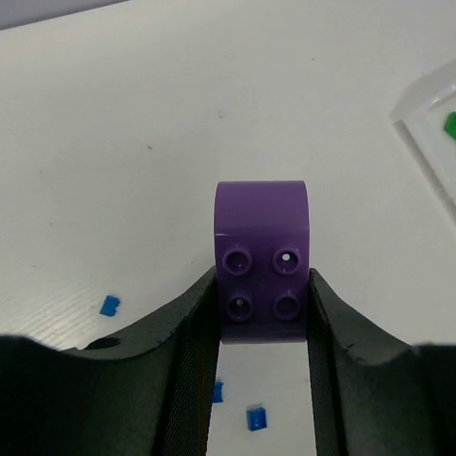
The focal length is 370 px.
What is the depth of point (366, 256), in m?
0.42
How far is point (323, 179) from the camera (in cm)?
41.9
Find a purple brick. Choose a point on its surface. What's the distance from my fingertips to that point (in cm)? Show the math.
Where the fingertips would meet: at (265, 274), depth ≈ 14.9 cm
Purple brick: at (260, 218), depth ≈ 12.3 cm
Forward = object depth - fingertip depth = 12.3 - 14.9 = -2.6 cm
Right of the fingertips ≈ 0.0 cm
Down from the fingertips ≈ -2.2 cm
Straight-line distance = sqrt(forward^2 + right^2 + down^2) = sqrt((-2.6)^2 + 0.0^2 + (-2.2)^2) = 3.4 cm
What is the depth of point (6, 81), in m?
0.31
